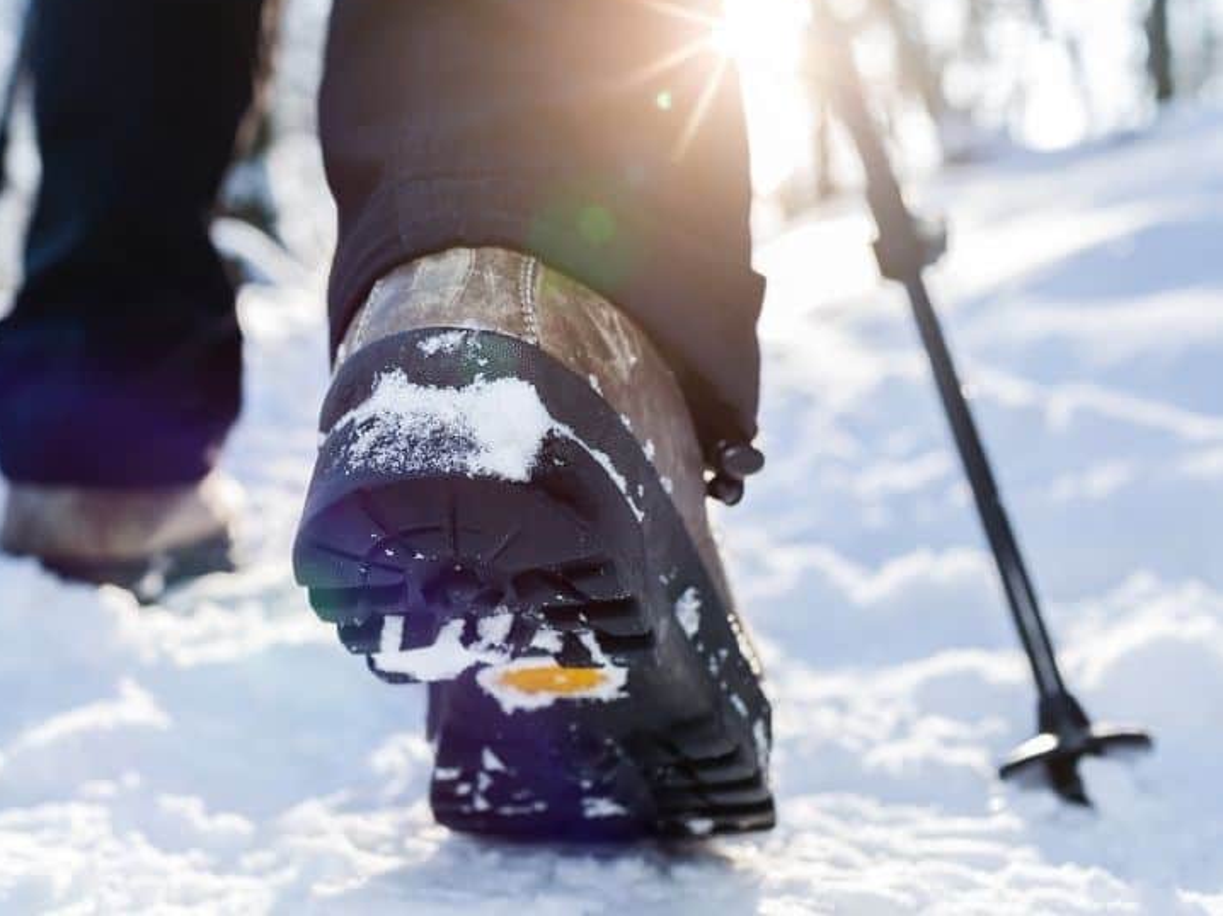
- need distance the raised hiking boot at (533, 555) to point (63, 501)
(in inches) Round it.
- 21 in
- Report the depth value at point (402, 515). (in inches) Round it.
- 23 in
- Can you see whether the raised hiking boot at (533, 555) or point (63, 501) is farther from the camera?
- point (63, 501)
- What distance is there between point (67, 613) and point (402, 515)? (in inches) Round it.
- 18 in
